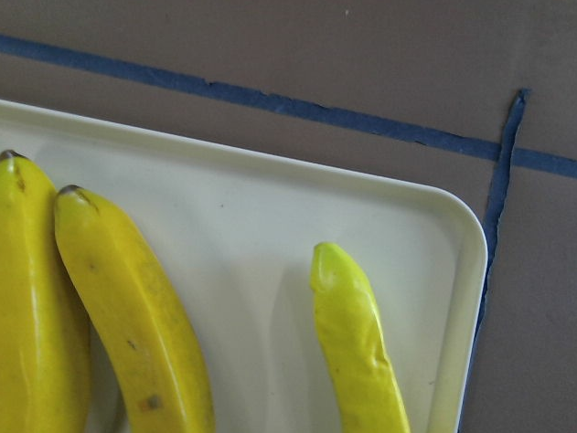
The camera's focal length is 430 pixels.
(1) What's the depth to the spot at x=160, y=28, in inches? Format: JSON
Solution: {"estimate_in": 9.3}
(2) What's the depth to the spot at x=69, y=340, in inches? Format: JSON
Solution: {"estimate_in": 7.7}
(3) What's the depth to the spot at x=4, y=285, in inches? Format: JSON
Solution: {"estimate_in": 7.3}
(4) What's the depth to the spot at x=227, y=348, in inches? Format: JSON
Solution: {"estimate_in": 8.9}
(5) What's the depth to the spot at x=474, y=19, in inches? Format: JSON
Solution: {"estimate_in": 9.2}
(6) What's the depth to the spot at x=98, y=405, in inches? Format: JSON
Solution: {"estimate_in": 8.8}
